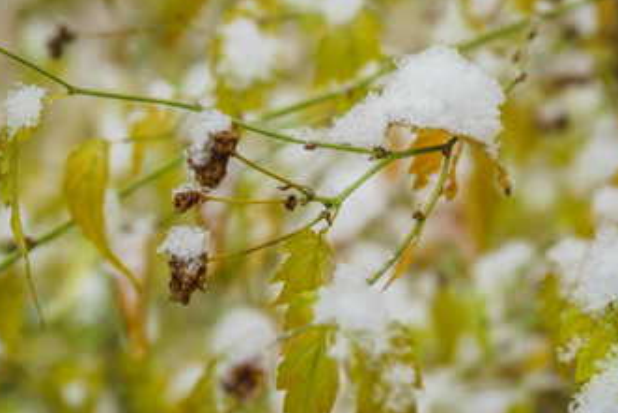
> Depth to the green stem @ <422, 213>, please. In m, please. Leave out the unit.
0.198
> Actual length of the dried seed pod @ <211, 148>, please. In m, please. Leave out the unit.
0.015
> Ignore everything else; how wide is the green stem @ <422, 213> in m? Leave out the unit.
0.002
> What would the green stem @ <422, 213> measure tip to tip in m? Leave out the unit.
0.036
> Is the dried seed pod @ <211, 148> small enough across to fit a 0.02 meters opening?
yep
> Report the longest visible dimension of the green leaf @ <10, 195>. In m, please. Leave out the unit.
0.044
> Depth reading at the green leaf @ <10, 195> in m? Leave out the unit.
0.207
